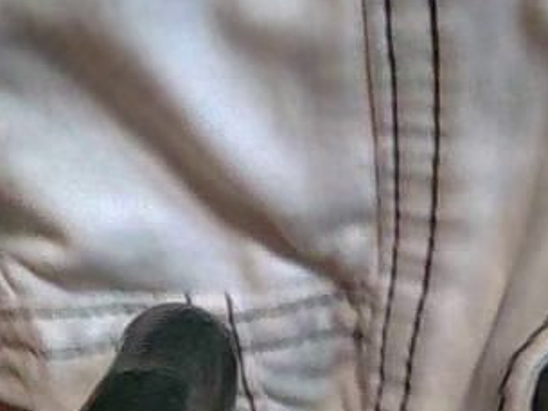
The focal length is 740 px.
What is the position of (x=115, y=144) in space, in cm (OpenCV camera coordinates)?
(-2.3, -0.9, 10.8)

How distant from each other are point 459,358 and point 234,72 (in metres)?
0.05

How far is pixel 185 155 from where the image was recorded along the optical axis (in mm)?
104

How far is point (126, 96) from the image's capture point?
0.339 feet

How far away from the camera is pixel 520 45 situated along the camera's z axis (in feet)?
0.28

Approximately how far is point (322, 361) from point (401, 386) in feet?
0.04

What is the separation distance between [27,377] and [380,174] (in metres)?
0.06

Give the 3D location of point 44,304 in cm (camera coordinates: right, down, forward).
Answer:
(-3.5, 1.5, 11.1)

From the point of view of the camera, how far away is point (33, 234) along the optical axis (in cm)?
11.0

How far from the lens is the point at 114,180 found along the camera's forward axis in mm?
108

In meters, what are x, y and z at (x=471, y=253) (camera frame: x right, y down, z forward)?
(0.026, 0.007, 0.095)

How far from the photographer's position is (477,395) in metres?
0.09

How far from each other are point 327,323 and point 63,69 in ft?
0.17

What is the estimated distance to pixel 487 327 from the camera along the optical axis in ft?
0.31

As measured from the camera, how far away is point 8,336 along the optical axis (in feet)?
0.37

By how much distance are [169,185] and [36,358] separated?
3.4 cm

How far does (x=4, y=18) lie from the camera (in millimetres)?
103

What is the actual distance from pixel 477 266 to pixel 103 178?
55mm
